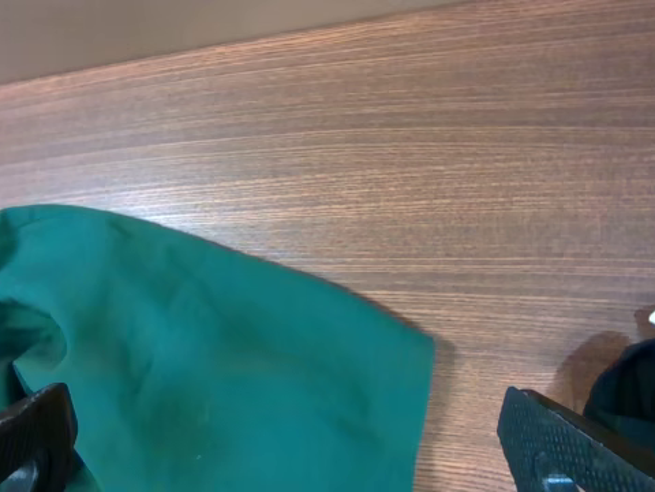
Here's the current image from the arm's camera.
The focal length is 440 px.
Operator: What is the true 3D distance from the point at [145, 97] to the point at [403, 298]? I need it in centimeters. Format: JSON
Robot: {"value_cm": 30.6}
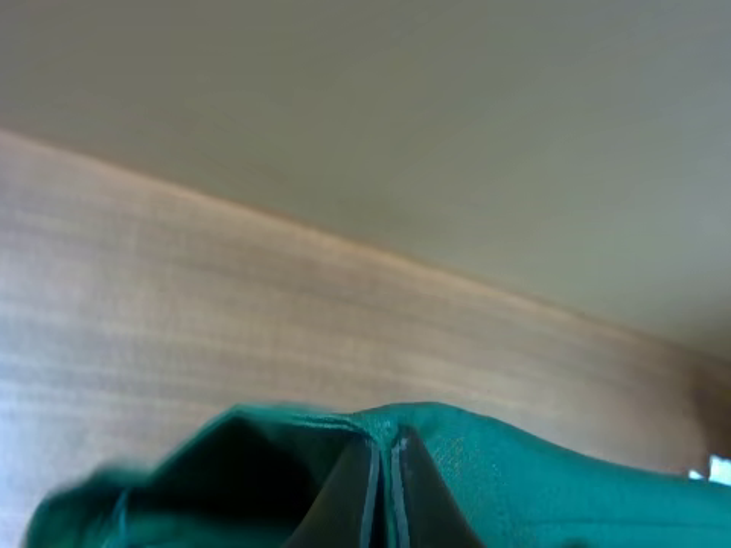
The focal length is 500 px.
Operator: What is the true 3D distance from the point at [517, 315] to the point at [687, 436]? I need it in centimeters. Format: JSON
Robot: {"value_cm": 31.7}
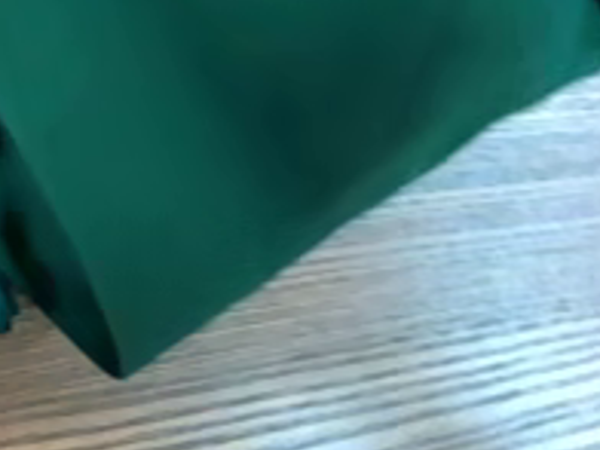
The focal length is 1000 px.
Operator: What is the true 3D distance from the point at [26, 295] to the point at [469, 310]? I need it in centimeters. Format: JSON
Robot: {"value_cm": 13.4}
